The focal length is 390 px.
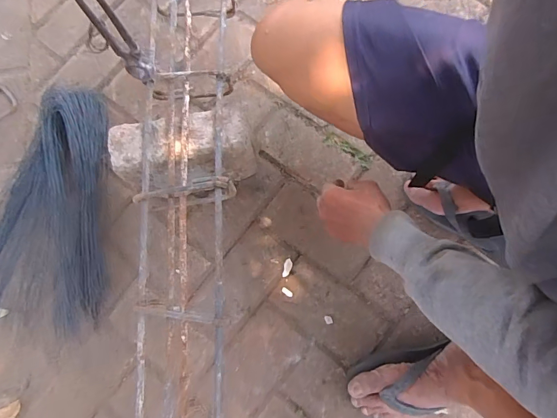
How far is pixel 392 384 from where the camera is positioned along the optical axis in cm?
58.1

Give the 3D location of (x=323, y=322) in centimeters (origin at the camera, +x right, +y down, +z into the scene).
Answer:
(7.8, 19.5, 67.5)

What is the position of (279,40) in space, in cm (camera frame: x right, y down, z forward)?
(0.2, -22.3, 52.0)

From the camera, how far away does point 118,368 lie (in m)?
0.679

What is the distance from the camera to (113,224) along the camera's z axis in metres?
0.706

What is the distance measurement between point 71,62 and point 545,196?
84.0 centimetres

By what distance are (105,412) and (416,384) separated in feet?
1.669

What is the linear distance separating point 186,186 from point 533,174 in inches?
16.76

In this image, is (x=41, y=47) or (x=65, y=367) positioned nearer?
(x=65, y=367)

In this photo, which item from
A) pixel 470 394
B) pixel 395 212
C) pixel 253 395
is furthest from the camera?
pixel 253 395

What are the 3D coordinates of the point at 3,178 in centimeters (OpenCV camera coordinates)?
(-51.5, -5.7, 74.0)

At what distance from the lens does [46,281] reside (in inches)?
27.59

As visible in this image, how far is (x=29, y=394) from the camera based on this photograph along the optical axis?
0.668m

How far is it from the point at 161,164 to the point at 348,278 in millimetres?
369

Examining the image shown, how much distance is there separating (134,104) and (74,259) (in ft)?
1.026

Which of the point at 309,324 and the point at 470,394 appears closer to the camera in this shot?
the point at 470,394

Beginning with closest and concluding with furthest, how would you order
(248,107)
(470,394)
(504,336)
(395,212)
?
(504,336)
(395,212)
(470,394)
(248,107)

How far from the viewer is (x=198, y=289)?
69.0cm

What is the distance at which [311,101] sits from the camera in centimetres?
54.4

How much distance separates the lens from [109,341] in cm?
68.8

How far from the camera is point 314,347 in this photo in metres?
0.672

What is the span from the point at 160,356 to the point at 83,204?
0.301 metres

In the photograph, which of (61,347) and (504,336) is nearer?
(504,336)
